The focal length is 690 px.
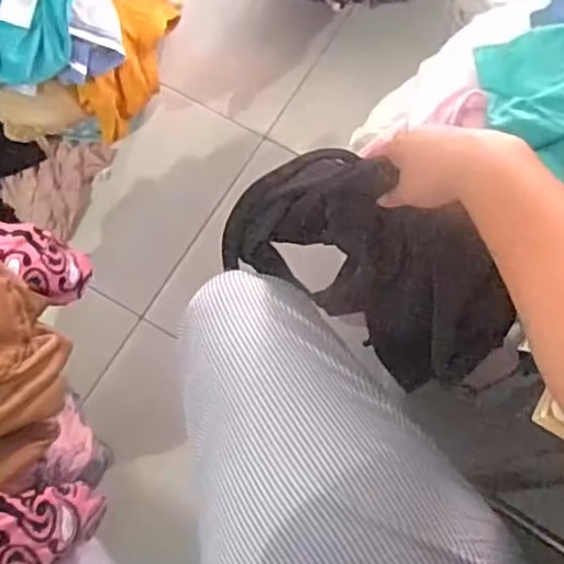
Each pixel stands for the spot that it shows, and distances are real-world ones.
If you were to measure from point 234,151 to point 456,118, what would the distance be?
602mm

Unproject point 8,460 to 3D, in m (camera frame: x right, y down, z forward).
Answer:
(-0.218, 0.142, 0.538)

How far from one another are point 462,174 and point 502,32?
0.428 m

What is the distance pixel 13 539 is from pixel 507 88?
0.628 metres

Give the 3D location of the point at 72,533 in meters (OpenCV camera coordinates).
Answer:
(-0.173, 0.207, 0.557)

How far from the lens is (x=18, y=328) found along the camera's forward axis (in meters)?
0.573

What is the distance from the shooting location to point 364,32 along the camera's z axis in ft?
4.010

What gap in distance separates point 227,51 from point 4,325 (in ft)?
2.602

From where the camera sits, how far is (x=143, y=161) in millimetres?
1225

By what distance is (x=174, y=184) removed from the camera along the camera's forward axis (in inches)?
48.72

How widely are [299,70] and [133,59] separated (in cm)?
46.6

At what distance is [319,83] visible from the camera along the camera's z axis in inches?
47.87

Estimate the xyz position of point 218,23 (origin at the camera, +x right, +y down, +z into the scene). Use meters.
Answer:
(-0.111, -0.447, 1.192)

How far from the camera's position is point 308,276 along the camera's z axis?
2.590 ft

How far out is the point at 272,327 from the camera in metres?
0.612

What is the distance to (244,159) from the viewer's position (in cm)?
124.5

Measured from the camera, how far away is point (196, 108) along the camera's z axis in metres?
1.236
